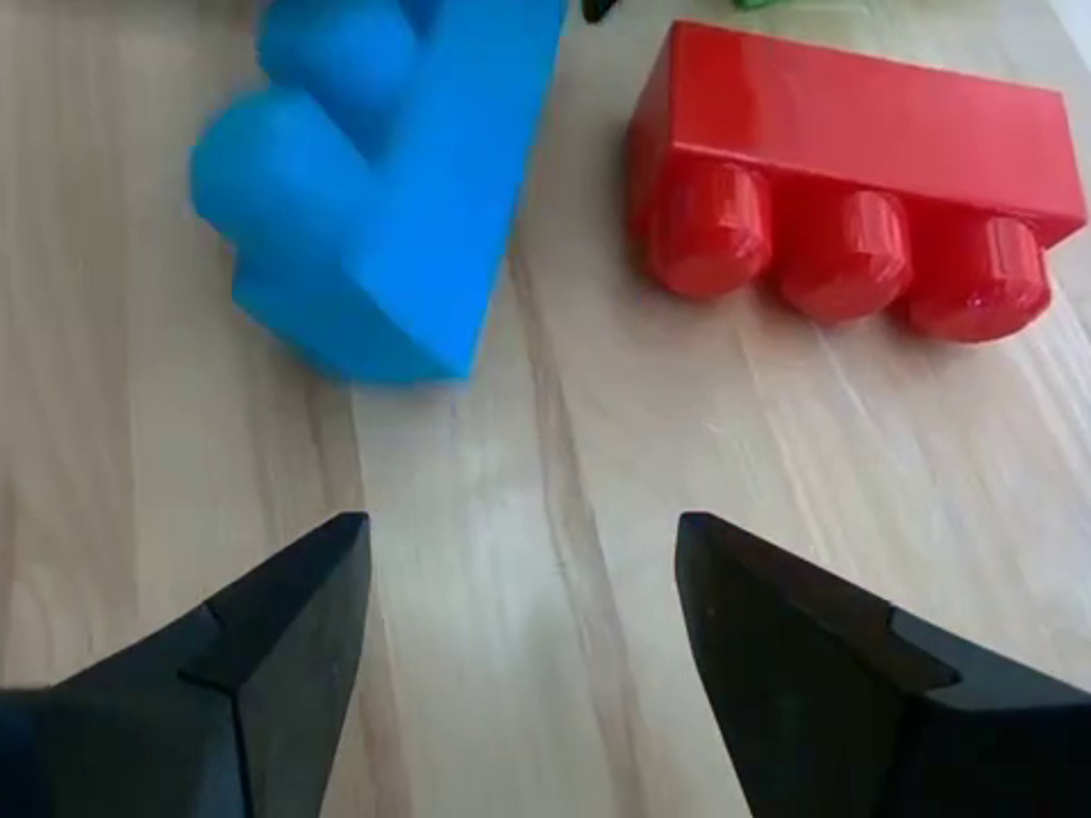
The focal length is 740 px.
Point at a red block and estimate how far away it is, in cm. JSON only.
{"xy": [851, 171], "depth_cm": 15.8}
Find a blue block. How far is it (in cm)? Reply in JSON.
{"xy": [362, 162], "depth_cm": 13.7}
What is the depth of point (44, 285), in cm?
16.7
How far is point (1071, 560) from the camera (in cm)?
16.4
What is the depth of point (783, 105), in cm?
16.3
